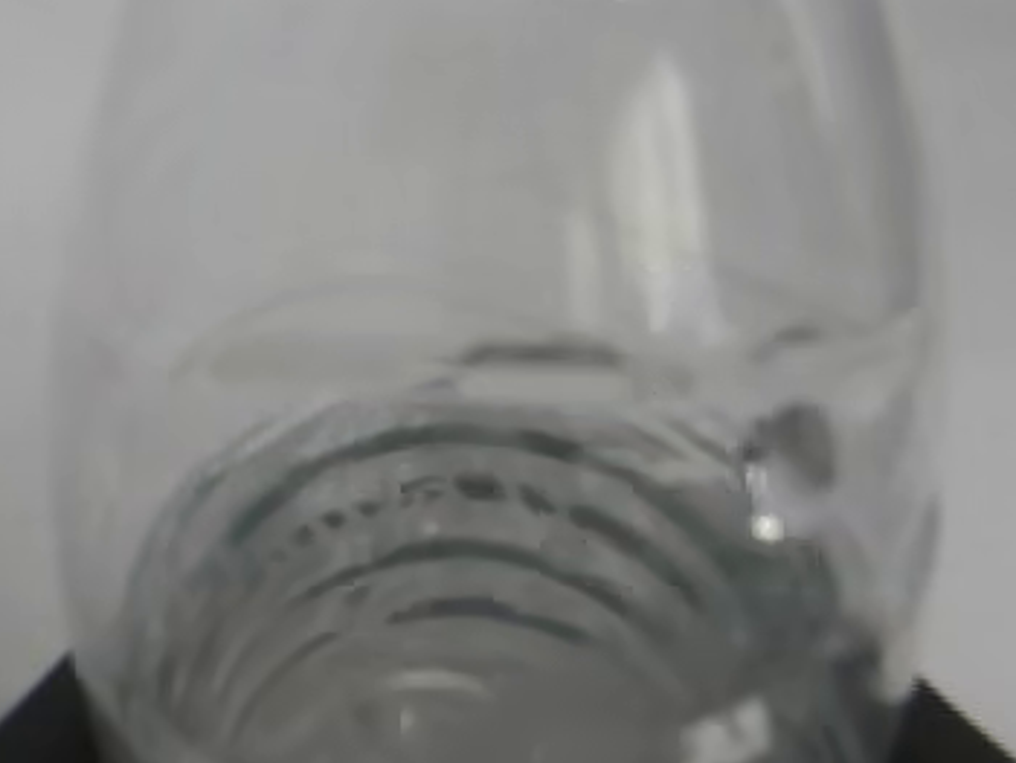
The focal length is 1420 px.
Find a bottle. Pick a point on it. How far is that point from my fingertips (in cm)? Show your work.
Where the fingertips would meet: pixel (479, 728), depth ≈ 12.0 cm
Bottle: pixel (506, 442), depth ≈ 23.6 cm
Forward = object depth − fingertip depth = 23.6 − 12.0 = 11.6 cm
Right of the fingertips ≈ 0.7 cm
Down from the fingertips ≈ -1.3 cm
Total distance = √(forward² + right² + down²) = √(11.6² + 0.7² + (-1.3)²) = 11.7 cm
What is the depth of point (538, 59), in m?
0.34
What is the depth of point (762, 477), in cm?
23.2
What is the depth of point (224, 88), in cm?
32.5
